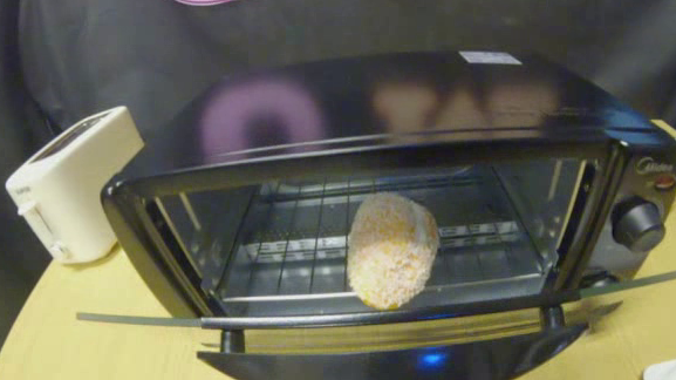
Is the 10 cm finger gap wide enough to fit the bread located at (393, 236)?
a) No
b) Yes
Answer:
b
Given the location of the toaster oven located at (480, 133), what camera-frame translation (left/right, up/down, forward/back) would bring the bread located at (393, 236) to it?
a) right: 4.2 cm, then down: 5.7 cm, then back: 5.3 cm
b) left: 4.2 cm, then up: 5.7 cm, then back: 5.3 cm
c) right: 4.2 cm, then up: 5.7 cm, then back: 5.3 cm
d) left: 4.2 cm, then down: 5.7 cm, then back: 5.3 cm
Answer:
c
